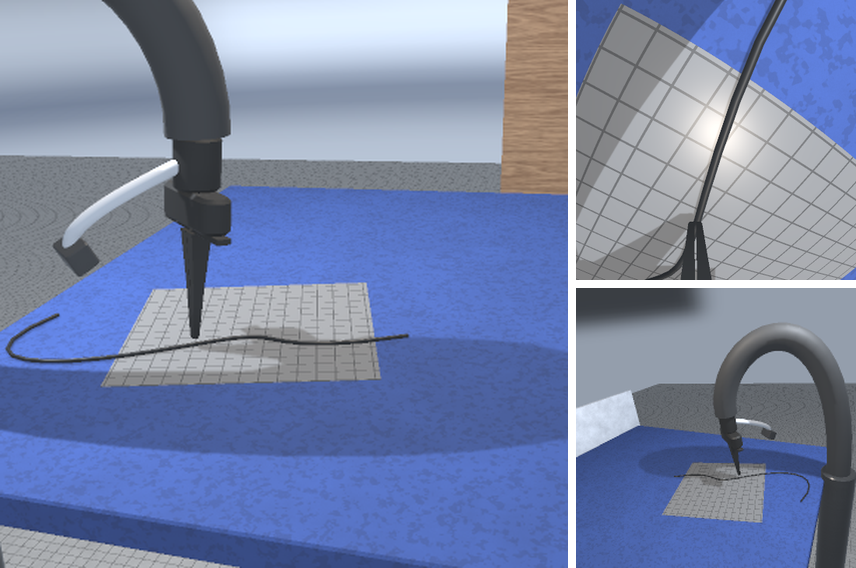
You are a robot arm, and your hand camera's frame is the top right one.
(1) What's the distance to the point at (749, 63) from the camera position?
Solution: The depth is 10.4 cm.
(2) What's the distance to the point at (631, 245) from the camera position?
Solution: The depth is 15.3 cm.
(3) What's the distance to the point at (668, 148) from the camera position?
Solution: The depth is 12.3 cm.
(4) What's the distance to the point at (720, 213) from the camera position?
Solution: The depth is 14.5 cm.
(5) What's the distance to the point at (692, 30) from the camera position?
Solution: The depth is 10.0 cm.
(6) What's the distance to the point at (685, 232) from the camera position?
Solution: The depth is 15.0 cm.
